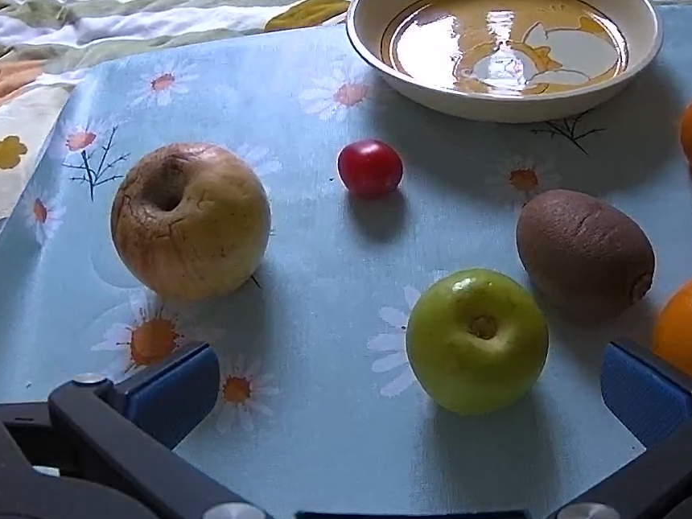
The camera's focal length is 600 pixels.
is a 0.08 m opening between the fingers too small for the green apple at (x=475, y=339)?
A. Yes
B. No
B
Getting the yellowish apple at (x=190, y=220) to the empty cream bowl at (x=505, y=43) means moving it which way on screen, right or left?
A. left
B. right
B
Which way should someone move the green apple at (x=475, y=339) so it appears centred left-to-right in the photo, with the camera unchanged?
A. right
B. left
B
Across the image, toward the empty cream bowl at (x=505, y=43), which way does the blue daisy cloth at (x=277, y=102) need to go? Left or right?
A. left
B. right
B
